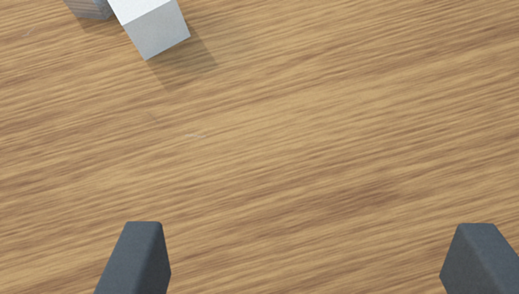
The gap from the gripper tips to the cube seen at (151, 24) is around 133 mm.
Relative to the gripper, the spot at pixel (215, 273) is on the left.
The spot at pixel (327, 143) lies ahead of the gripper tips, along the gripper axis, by 79 mm.
